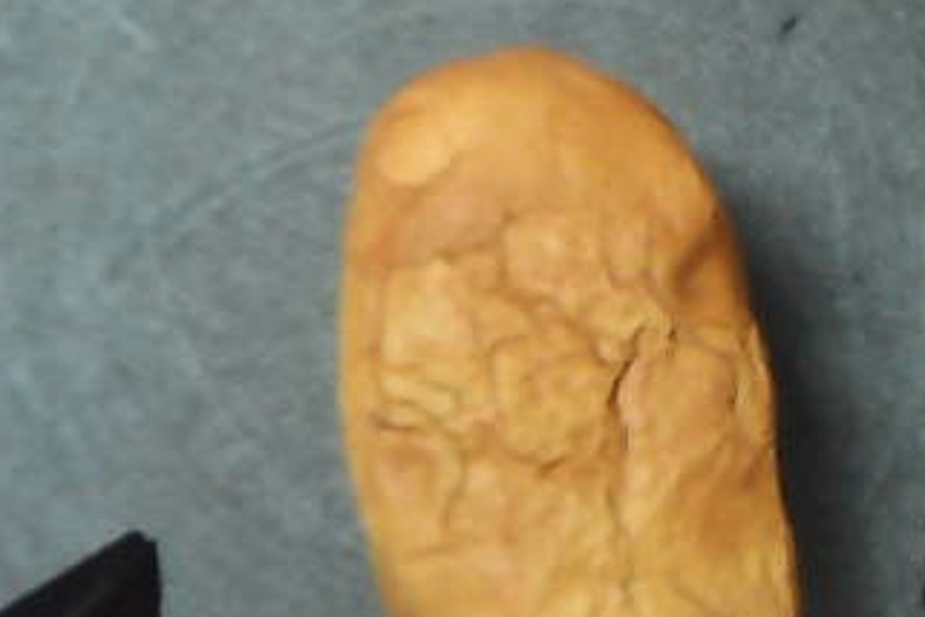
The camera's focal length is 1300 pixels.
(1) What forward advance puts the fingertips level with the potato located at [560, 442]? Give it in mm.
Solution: 23 millimetres
